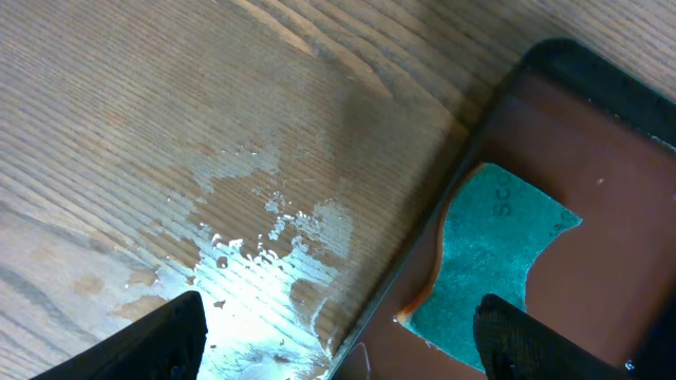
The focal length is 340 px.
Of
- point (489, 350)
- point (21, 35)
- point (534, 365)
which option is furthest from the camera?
point (21, 35)

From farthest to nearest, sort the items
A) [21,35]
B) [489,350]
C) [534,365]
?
[21,35], [489,350], [534,365]

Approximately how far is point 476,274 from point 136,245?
0.746 ft

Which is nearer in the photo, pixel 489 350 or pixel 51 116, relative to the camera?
pixel 489 350

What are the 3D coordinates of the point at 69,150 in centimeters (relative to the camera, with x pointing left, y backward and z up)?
(18.7, -23.4, 2.8)

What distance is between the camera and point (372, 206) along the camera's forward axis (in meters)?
0.238

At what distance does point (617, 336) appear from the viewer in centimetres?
24.2

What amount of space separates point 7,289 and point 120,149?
127mm

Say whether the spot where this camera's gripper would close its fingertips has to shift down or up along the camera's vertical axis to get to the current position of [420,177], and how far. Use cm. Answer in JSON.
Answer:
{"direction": "up", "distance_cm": 4.2}

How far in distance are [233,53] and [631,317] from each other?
0.334m

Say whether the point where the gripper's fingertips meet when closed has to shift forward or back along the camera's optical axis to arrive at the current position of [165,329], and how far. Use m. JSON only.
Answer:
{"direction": "back", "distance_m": 0.019}

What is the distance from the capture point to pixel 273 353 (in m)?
0.241

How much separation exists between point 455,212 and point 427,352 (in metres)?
0.104

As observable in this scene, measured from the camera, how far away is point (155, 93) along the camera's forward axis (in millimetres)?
233

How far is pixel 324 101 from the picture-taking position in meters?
0.235

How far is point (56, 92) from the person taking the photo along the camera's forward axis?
0.233 m

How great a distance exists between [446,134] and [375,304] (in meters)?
0.128

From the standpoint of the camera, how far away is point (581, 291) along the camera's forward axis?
9.46 inches

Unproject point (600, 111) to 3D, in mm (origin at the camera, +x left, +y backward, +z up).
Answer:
(-181, -236, 55)

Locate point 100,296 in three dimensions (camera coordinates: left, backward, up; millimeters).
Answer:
(168, -238, -74)

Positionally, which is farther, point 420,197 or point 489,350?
point 420,197

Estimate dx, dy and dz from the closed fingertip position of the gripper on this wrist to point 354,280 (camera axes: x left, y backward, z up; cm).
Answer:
(-1.0, -14.4, -2.9)

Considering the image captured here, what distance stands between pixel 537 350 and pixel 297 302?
18.9cm

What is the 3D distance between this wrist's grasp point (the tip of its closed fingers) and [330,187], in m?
0.147

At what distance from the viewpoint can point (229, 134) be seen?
0.771 feet

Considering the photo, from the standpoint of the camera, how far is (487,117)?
0.236m

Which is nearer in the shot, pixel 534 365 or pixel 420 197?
pixel 534 365
